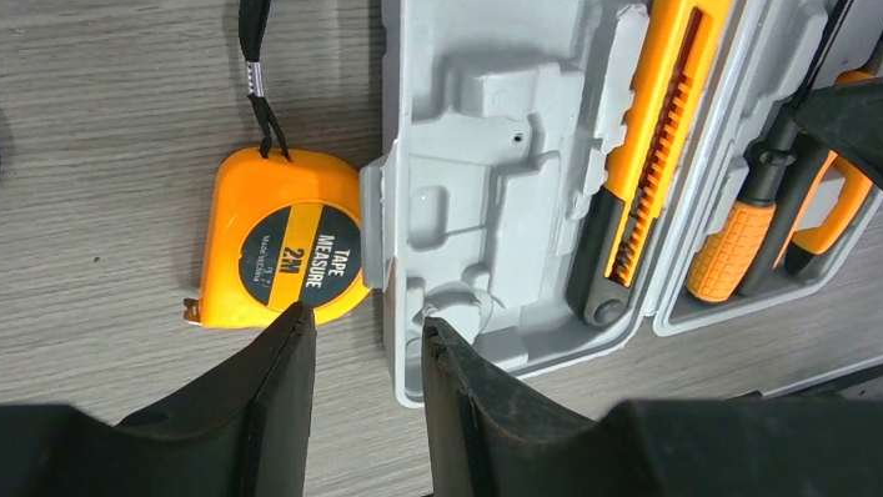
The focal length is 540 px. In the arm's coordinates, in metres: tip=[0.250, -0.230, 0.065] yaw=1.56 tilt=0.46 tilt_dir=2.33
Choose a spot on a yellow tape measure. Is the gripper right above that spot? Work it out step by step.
Yellow tape measure: pixel (284, 216)
Where the gripper would land: (331, 260)
Gap right in the picture ≈ -0.014 m
Gap up in the picture ≈ 0.018 m
Picture right, in the arm's axes = (cos(yaw), sin(yaw)) = (cos(1.56), sin(1.56)) = (0.011, 1.000)
Picture up, in the arm's axes = (-sin(yaw), cos(yaw)) = (-1.000, 0.011)
Move = gap right × picture right + gap up × picture up = -0.014 × (0.011, 1.000) + 0.018 × (-1.000, 0.011) = (-0.018, -0.014) m
Goal = tip + move = (0.250, -0.230) + (-0.018, -0.014) = (0.232, -0.244) m
Distance to move = √((-0.018)² + (-0.014)²) = 0.023 m
Lined up (within 0.02 m)? 0.023 ≥ 0.02, so no
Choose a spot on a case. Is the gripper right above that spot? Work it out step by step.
Case: pixel (516, 31)
Where the gripper would land: (331, 260)
Gap right in the picture ≈ 0.065 m
Gap up in the picture ≈ 0.066 m
Picture right, in the arm's axes = (cos(yaw), sin(yaw)) = (cos(1.56), sin(1.56)) = (0.011, 1.000)
Picture up, in the arm's axes = (-sin(yaw), cos(yaw)) = (-1.000, 0.011)
Move = gap right × picture right + gap up × picture up = 0.065 × (0.011, 1.000) + 0.066 × (-1.000, 0.011) = (-0.065, 0.066) m
Goal = tip + move = (0.250, -0.230) + (-0.065, 0.066) = (0.185, -0.164) m
Distance to move = √((-0.065)² + 0.066²) = 0.093 m
Lined up (within 0.02 m)? 0.093 ≥ 0.02, so no
